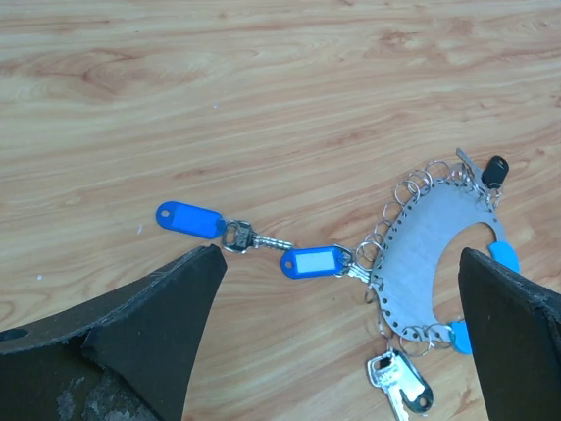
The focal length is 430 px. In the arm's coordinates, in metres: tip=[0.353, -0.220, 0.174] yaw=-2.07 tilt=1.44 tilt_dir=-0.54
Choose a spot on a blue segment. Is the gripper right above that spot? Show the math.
Blue segment: pixel (191, 220)
Spot straight below the gripper: (262, 354)
Error right in the image: about -0.061 m
Error up in the image: about 0.089 m
Image right, in the arm's axes = (cos(yaw), sin(yaw)) = (cos(-2.07), sin(-2.07)) = (-0.479, -0.878)
Image up, in the arm's axes = (-sin(yaw), cos(yaw)) = (0.878, -0.479)
Move = error right * image right + error up * image up = -0.061 * (-0.479, -0.878) + 0.089 * (0.878, -0.479) = (0.107, 0.011) m
Goal = tip + move = (0.353, -0.220) + (0.107, 0.011) = (0.460, -0.209) m
Length of the move = sqrt(0.107^2 + 0.011^2) = 0.108 m
Lined up (within 0.02 m)? 0.108 >= 0.02, so no
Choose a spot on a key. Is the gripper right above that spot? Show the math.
Key: pixel (382, 367)
Spot straight below the gripper: (262, 354)
Error right in the image: about 0.086 m
Error up in the image: about -0.003 m
Image right, in the arm's axes = (cos(yaw), sin(yaw)) = (cos(-2.07), sin(-2.07)) = (-0.479, -0.878)
Image up, in the arm's axes = (-sin(yaw), cos(yaw)) = (0.878, -0.479)
Move = error right * image right + error up * image up = 0.086 * (-0.479, -0.878) + (-0.003) * (0.878, -0.479) = (-0.044, -0.074) m
Goal = tip + move = (0.353, -0.220) + (-0.044, -0.074) = (0.309, -0.294) m
Length of the move = sqrt((-0.044)^2 + (-0.074)^2) = 0.086 m
Lined up (within 0.02 m)? 0.086 >= 0.02, so no
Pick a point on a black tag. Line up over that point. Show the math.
Black tag: pixel (494, 174)
Spot straight below the gripper: (262, 354)
Error right in the image: about 0.216 m
Error up in the image: about 0.189 m
Image right, in the arm's axes = (cos(yaw), sin(yaw)) = (cos(-2.07), sin(-2.07)) = (-0.479, -0.878)
Image up, in the arm's axes = (-sin(yaw), cos(yaw)) = (0.878, -0.479)
Move = error right * image right + error up * image up = 0.216 * (-0.479, -0.878) + 0.189 * (0.878, -0.479) = (0.062, -0.280) m
Goal = tip + move = (0.353, -0.220) + (0.062, -0.280) = (0.415, -0.500) m
Length of the move = sqrt(0.062^2 + (-0.280)^2) = 0.287 m
Lined up already (within 0.02 m)? 0.287 >= 0.02, so no
